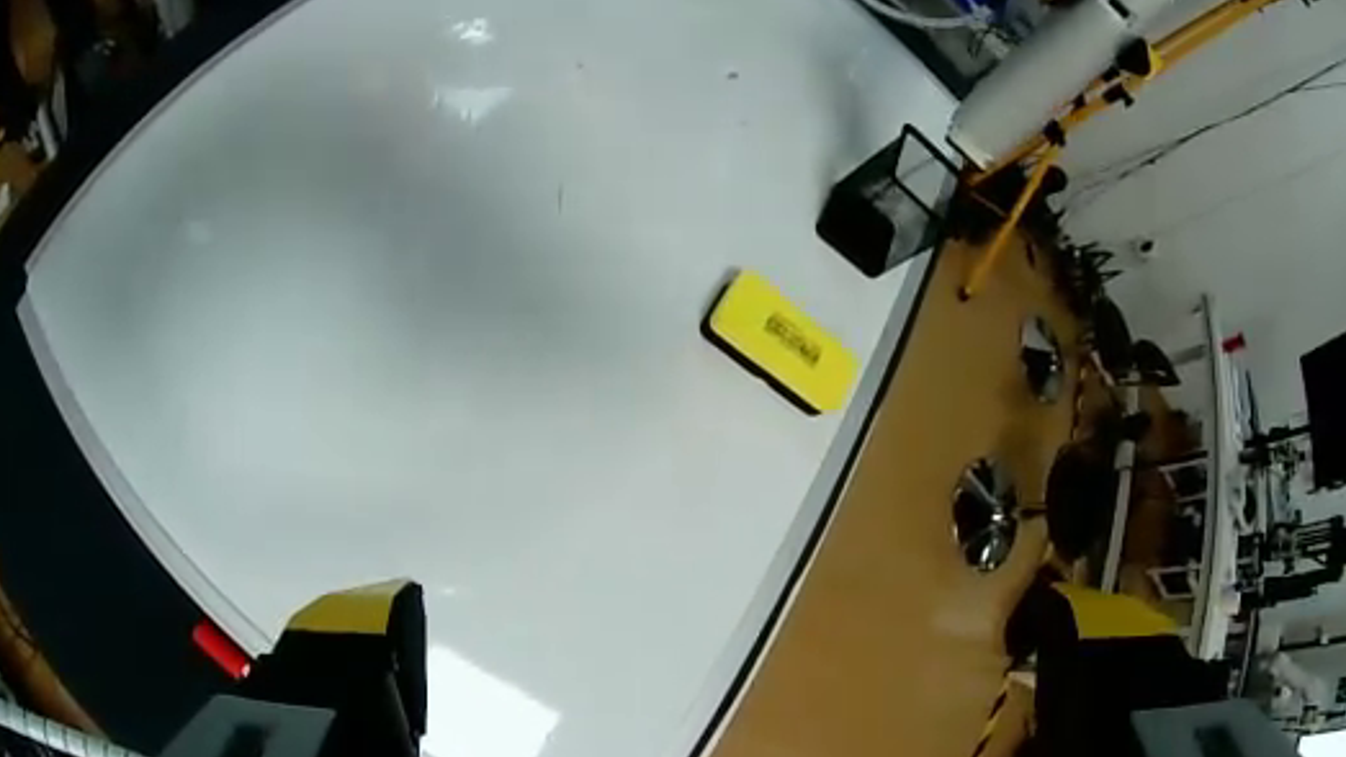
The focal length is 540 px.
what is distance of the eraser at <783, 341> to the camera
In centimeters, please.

36.3 cm.

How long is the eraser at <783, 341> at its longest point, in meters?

0.114 m.

